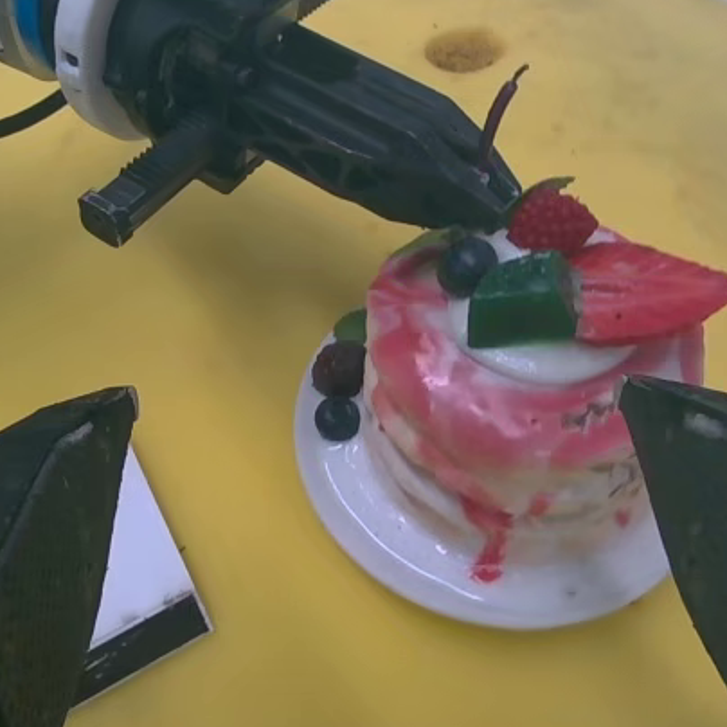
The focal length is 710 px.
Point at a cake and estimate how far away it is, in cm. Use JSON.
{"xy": [506, 337], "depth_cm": 15.5}
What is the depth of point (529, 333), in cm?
15.2
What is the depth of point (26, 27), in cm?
19.6
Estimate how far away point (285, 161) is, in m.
0.183
